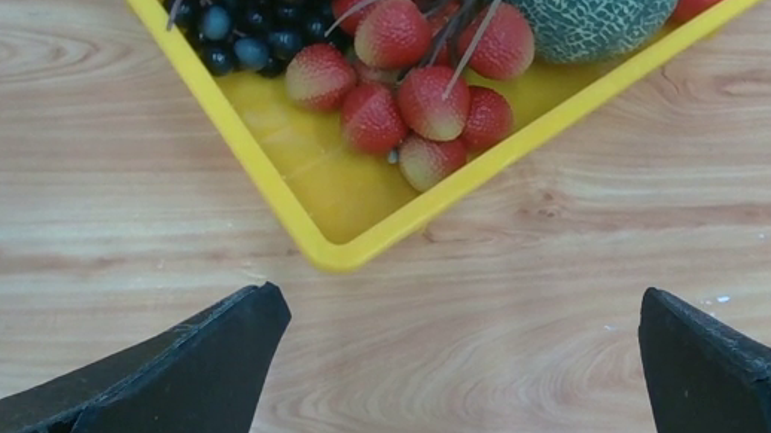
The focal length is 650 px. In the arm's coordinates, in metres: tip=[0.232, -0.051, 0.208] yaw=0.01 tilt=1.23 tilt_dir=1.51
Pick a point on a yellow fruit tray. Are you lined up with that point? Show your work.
Yellow fruit tray: pixel (344, 203)
Going straight down, the gripper lands at: (382, 382)
Offset right in the picture ≈ -0.025 m
Offset up in the picture ≈ 0.097 m
Picture right, in the arm's axes = (cos(yaw), sin(yaw)) = (cos(0.01), sin(0.01)) = (1.000, 0.010)
Picture up, in the arm's axes = (-sin(yaw), cos(yaw)) = (-0.010, 1.000)
Move = offset right × picture right + offset up × picture up = -0.025 × (1.000, 0.010) + 0.097 × (-0.010, 1.000) = (-0.026, 0.097) m
Target = tip + move = (0.232, -0.051) + (-0.026, 0.097) = (0.206, 0.046) m
Length of the move = √((-0.026)² + 0.097²) = 0.100 m
Lined up (within 0.02 m)? 0.100 ≥ 0.02, so no
